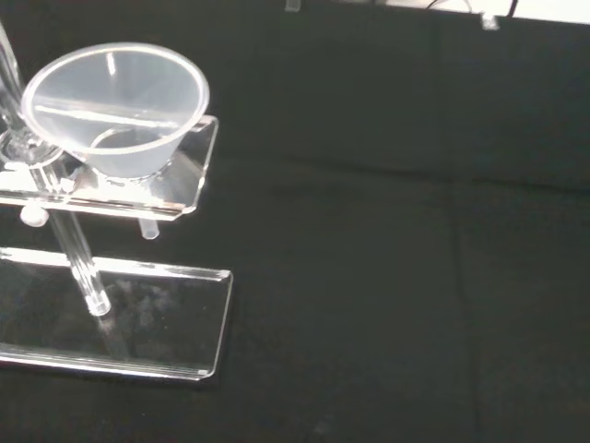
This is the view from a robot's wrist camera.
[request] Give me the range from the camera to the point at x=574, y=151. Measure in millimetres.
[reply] about 622 mm
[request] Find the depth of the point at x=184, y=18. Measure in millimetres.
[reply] about 745 mm
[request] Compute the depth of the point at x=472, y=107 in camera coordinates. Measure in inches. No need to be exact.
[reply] about 26 in
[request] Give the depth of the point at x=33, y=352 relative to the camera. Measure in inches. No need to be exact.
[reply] about 17 in
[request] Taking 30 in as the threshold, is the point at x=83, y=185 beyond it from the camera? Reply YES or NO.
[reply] NO
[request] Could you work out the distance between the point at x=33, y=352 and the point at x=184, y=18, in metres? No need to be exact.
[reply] about 0.49 m
